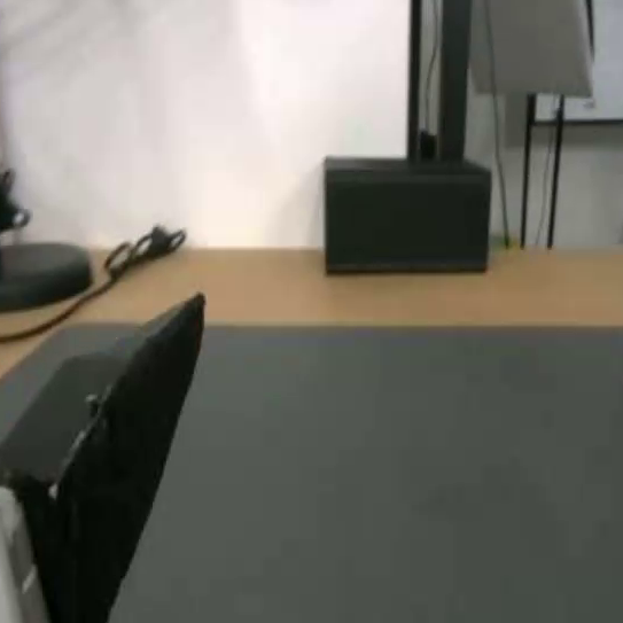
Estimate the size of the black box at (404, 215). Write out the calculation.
True size ≈ 19.5 cm
Endpoints: (325, 215), (489, 215)
Size in the image = 489 - 325 = 164 px
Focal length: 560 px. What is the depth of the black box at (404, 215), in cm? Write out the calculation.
Depth = focal length × true size / size in the image = 560 × 19.5 / 164 = 66.6 cm
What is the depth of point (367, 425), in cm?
38.5
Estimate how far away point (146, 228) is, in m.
0.77
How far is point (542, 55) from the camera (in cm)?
177.2
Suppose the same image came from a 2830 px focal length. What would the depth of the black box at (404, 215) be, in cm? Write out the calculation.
Depth = focal length × true size / size in the image = 2830 × 19.5 / 164 = 336.5 cm
